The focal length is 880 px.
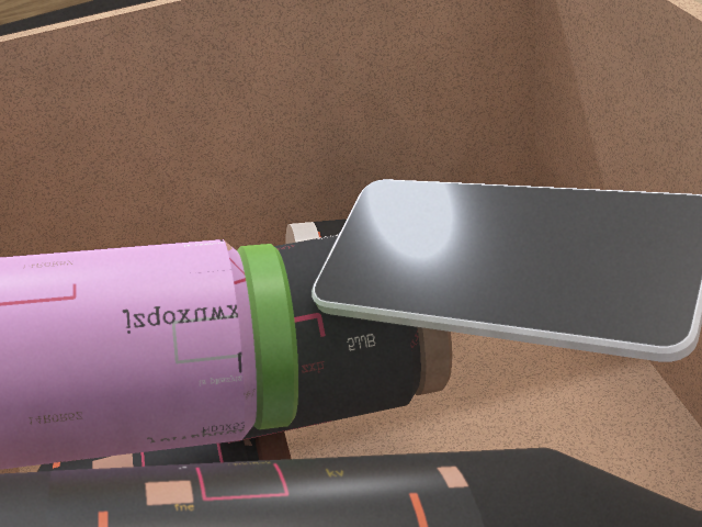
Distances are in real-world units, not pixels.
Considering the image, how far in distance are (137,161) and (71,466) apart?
212mm

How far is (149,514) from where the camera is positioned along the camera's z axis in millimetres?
215

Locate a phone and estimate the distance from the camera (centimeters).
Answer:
(529, 265), 34.7 centimeters

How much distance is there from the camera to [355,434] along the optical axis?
517 mm

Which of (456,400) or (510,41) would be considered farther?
(510,41)

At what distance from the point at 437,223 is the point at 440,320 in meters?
0.051

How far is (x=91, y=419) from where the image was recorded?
0.293m

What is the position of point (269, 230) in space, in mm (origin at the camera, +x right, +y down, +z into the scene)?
(-57, -23, 614)

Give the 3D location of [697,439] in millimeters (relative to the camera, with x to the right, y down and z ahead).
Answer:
(186, 95, 485)

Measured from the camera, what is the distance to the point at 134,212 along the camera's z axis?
0.580 metres

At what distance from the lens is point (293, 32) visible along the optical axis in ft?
1.763

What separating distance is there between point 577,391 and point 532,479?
28.6 cm

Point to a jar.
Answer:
(109,352)

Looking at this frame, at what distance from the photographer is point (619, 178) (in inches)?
20.16

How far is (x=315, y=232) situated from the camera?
0.544m

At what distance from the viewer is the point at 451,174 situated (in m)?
0.624

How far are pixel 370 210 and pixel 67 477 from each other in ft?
0.672

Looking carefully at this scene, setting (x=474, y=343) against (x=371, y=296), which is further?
(x=474, y=343)

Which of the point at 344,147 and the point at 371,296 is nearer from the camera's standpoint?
the point at 371,296
